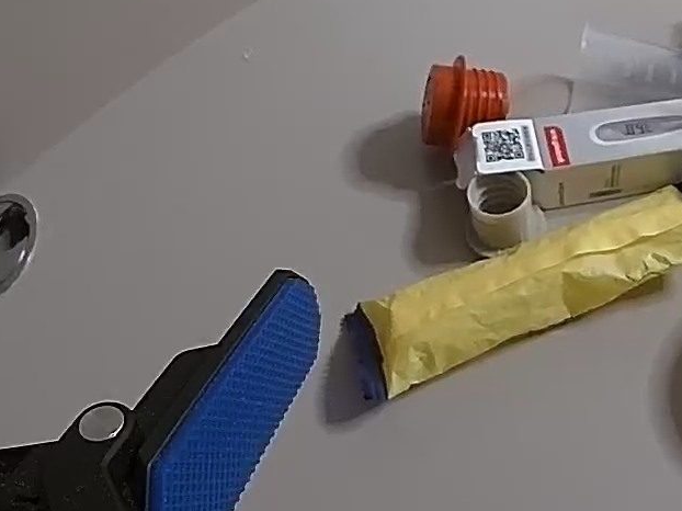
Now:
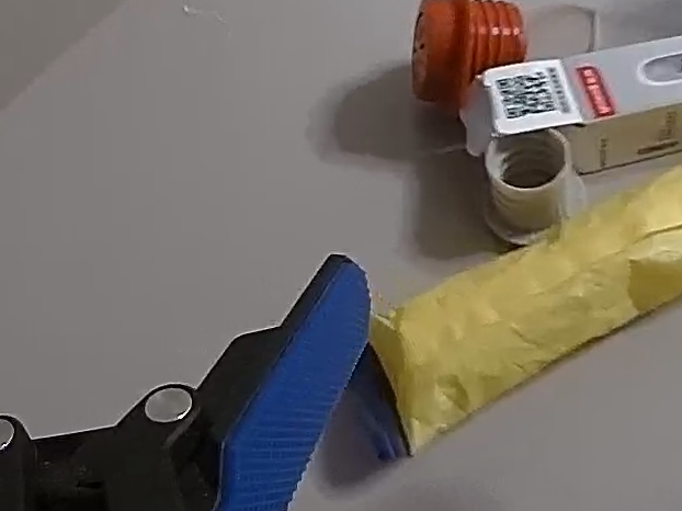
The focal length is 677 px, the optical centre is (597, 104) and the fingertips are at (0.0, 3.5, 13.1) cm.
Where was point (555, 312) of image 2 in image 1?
[505, 306]
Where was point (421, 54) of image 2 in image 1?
[428, 108]
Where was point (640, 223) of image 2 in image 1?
[575, 246]
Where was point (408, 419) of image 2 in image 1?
[389, 373]
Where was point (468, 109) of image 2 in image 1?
[459, 153]
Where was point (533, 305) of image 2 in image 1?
[489, 299]
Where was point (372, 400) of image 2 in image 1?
[363, 358]
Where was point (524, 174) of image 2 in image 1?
[495, 205]
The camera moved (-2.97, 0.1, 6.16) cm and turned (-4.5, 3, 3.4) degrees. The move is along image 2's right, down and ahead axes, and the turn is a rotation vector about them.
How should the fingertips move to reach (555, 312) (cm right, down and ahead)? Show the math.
Match in image 1: (505, 306)
Lens distortion: small
With the camera's turn undone = (505, 306) rotated by (4.5, -3, -3.4) degrees = (481, 257)
Shift in x = 481 − 555 = -74 px
Pixels from centre = 481 − 597 = -116 px
Depth = (focal length × move right − pixels from centre × move ahead) ÷ shift = (677 × (-2.97) − (-116) × 6.16) ÷ (-74) = (-2010.69 − (-714.56)) ÷ (-74) = -1296.13 ÷ (-74) = 17.5 cm
Right of the camera ≈ -1.1 cm
Down from the camera ≈ 5.6 cm
Offset = (right, down, depth) − fingertips = (-1.1, 5.6, 17.5) − (0.0, 3.5, 13.1) = (-1.1, 2.1, 4.4) cm
Would closing now pinch that exact spot? no
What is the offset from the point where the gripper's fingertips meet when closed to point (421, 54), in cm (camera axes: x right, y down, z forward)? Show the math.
Match in image 1: (428, 108)
Lens distortion: small
With the camera's turn undone = (428, 108) rotated by (4.5, -3, -3.4) degrees = (388, 66)
Shift in x = 388 − 421 = -33 px
Pixels from centre = 388 − 597 = -209 px
Depth = (focal length × move right − pixels from centre × move ahead) ÷ shift = (677 × (-2.97) − (-209) × 6.16) ÷ (-33) = (-2010.69 − (-1287.44)) ÷ (-33) = -723.25 ÷ (-33) = 21.9 cm
Right of the camera = (x − centre x) × depth ÷ focal length = (421 − 597) × 21.9 ÷ 677 = -5.7 cm
Down from the camera = (y − centre y) × depth ÷ focal length = (54 − 104) × 21.9 ÷ 677 = -1.6 cm
Offset = (right, down, depth) − fingertips = (-5.7, -1.6, 21.9) − (0.0, 3.5, 13.1) = (-5.7, -5.1, 8.8) cm
Would closing now pinch that exact spot? no
